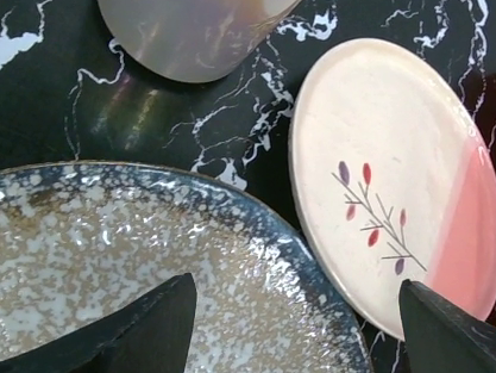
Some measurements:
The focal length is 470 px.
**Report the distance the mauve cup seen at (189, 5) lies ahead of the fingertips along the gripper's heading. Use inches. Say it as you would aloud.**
four inches

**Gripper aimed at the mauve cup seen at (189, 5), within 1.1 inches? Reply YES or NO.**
NO

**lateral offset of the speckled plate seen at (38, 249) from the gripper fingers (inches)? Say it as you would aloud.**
left by four inches

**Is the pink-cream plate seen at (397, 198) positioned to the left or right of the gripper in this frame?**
right

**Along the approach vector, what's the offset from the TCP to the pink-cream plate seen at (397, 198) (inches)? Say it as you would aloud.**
five inches

